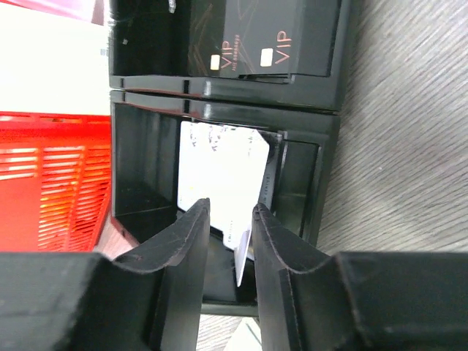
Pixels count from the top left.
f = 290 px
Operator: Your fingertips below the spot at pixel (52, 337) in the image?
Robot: Nope
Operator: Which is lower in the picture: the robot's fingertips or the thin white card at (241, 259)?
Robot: The thin white card at (241, 259)
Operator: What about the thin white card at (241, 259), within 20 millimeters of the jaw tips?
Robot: Nope
